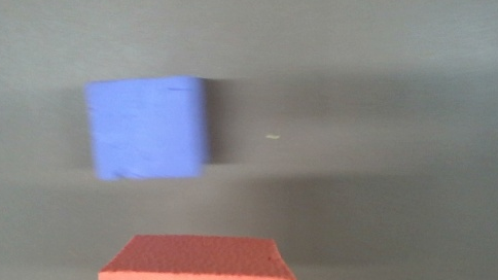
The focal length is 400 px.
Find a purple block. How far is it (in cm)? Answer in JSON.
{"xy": [148, 127], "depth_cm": 23.0}
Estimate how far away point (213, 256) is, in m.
0.143
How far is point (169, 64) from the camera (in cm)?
28.0
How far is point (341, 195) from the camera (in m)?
0.297
